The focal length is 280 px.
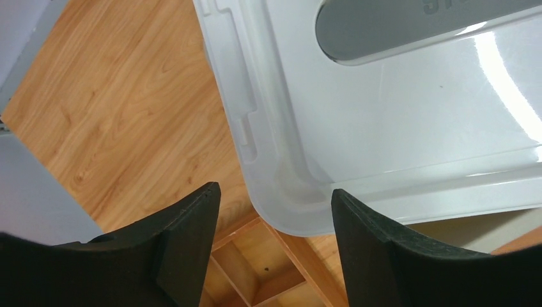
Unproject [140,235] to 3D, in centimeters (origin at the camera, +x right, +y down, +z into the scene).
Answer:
(-3.8, 2.2, 7.7)

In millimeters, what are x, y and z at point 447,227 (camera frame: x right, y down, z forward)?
(109, 45, 173)

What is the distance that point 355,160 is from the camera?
0.513 feet

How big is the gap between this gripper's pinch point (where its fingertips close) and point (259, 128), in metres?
0.038

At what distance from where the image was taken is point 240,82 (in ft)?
0.526

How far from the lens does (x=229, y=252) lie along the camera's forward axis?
348mm

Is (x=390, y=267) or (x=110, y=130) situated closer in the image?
(x=390, y=267)

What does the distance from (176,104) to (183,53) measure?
0.061 metres

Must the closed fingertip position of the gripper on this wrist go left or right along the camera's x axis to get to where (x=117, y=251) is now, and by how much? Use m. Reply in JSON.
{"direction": "left", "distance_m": 0.032}

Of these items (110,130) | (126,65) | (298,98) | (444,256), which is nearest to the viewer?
(444,256)

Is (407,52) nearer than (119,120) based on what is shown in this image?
Yes

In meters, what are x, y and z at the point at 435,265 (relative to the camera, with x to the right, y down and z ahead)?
(0.030, 0.021, 0.052)

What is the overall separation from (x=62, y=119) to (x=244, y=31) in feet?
1.204

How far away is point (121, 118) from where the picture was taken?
362 millimetres

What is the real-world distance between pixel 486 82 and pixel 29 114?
1.740 feet

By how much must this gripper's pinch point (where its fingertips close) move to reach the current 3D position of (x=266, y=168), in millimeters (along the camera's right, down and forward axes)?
(-5, -11, 17)

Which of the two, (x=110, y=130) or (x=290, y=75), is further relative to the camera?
(x=110, y=130)

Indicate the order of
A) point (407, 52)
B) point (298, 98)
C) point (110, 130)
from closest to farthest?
point (407, 52) < point (298, 98) < point (110, 130)

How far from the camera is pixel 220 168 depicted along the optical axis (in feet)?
1.136

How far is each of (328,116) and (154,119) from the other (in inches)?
10.66

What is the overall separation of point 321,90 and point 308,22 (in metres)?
0.036

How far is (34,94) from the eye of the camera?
0.385m

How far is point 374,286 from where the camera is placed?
0.271ft

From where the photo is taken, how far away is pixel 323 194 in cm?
16.8

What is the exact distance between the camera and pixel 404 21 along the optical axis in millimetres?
133

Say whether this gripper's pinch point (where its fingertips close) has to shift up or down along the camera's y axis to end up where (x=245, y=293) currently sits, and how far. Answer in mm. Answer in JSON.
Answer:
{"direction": "down", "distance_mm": 146}

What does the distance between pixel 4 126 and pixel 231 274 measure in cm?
44.8
